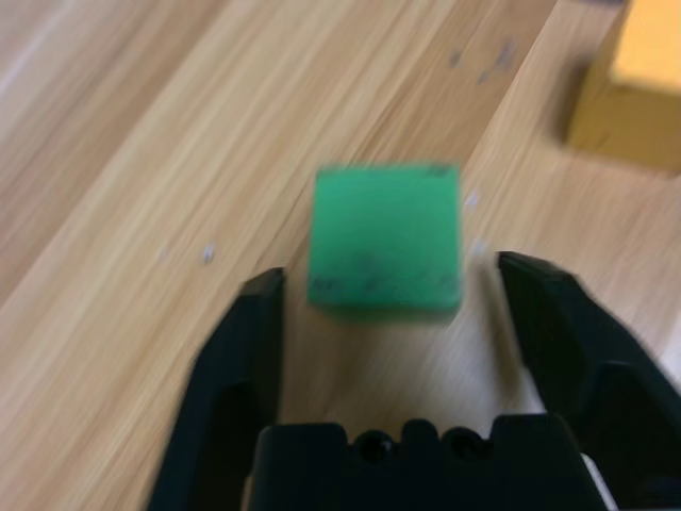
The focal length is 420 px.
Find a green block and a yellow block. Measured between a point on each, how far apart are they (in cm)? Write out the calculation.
Green block: pixel (384, 245), depth ≈ 11.5 cm
Yellow block: pixel (628, 112), depth ≈ 12.4 cm
Gap in the image plane ≈ 8.4 cm
Depth gap = 12.4 − 11.5 = 0.9 cm
Distance = √(gap in the image plane² + depth gap²) = √(8.4² + 0.9²) = 8.4 cm
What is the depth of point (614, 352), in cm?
7.7
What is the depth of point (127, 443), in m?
0.147
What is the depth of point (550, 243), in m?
0.143
